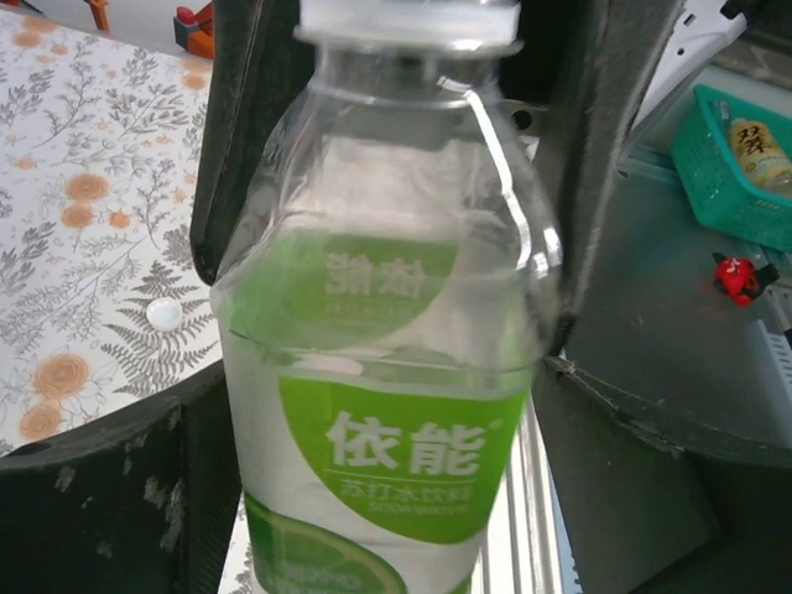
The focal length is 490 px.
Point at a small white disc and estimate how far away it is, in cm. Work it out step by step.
Position in the image: (162, 316)
Edges: (146, 314), (182, 314)
Size in the image = 182 − 146 = 36 px
Real size ≈ 3.2 cm
Distance from the camera = focal length × real size / size in the image = 490 × 3.2 / 36 = 43.6 cm
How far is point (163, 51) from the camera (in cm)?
66.1
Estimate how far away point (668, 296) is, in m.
0.682
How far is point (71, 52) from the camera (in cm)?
61.1
